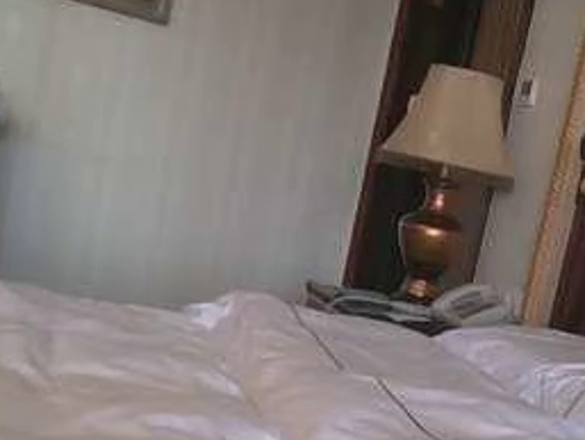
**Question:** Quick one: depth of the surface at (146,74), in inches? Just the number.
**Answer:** 149.6

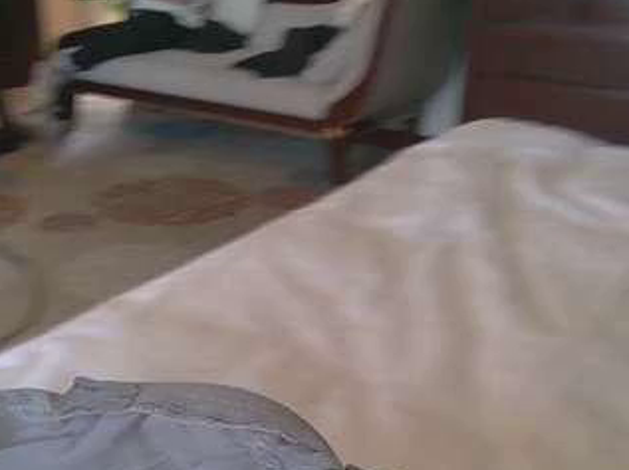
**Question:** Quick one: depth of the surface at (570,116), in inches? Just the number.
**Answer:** 110.1

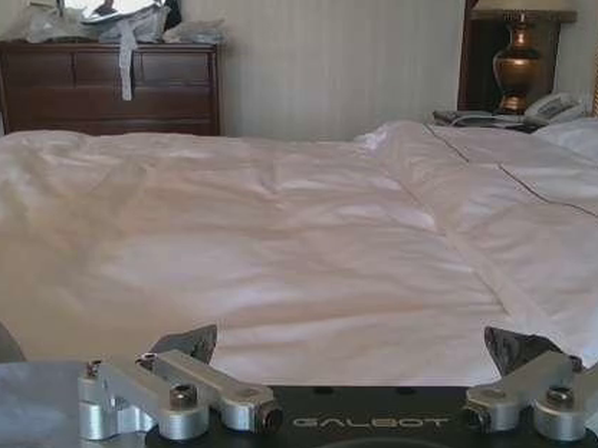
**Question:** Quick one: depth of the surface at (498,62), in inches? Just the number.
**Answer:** 95.9

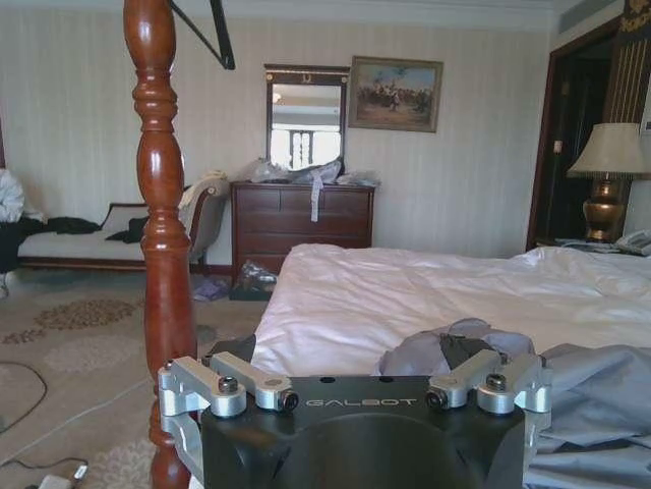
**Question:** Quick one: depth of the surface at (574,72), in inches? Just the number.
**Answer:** 136.5

